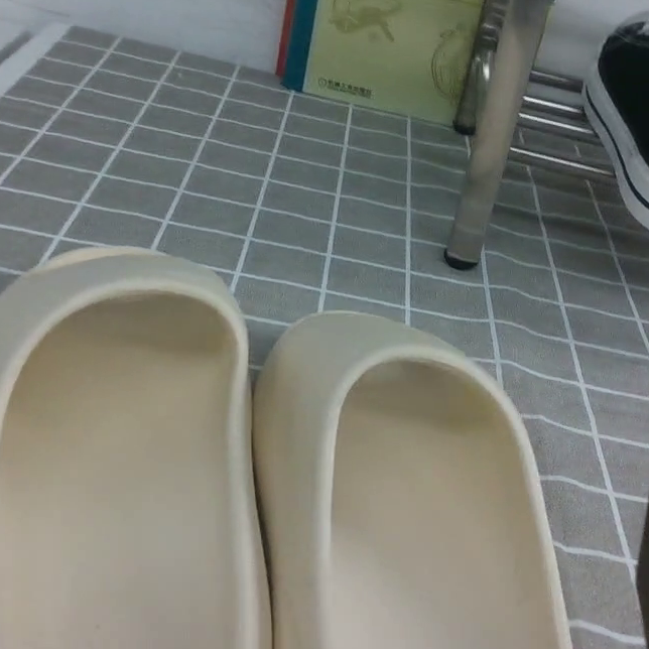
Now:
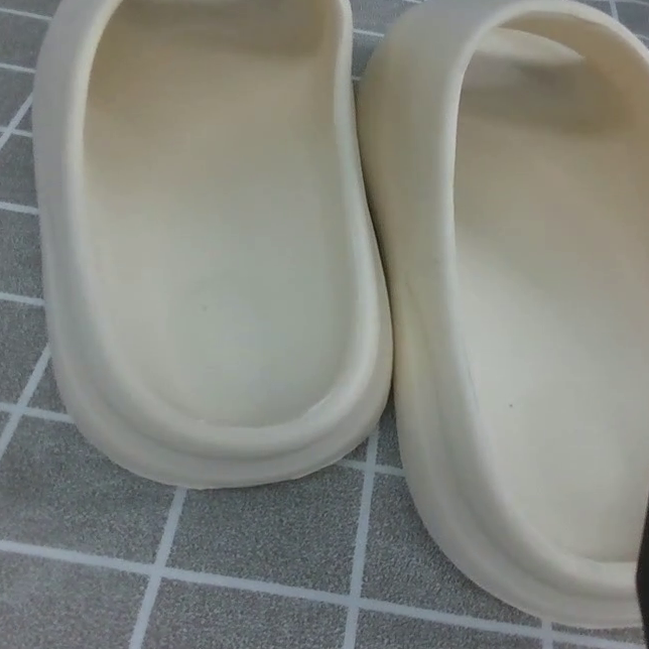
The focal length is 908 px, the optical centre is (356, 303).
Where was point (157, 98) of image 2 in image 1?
[69, 404]
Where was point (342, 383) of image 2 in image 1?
out of view
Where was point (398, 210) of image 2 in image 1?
[283, 520]
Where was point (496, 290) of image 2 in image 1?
[370, 597]
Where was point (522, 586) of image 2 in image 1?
out of view
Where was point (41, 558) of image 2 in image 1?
out of view
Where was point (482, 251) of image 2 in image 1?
[359, 555]
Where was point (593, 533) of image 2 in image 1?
out of view
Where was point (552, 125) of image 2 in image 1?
[425, 428]
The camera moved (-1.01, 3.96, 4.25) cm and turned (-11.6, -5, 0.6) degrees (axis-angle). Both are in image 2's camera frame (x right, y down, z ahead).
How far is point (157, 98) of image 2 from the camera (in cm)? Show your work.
Same point in image 1: (69, 404)
Lens distortion: small
With the camera's turn undone = (69, 404) rotated by (11.6, 5, -0.6) degrees = (155, 222)
Parallax in y = 222 − 98 = 124 px
Pixels from centre = 222 − 303 = -81 px
Depth = (focal length × move down − pixels from centre × move ahead) ÷ parallax = (908 × 3.96 − (-81) × 4.25) ÷ 124 = (3595.68 − (-344.25)) ÷ 124 = 3939.93 ÷ 124 = 31.8 cm
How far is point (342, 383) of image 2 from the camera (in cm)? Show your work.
Same point in image 1: out of view, so can't triangulate
Depth ≈ 23.3 cm
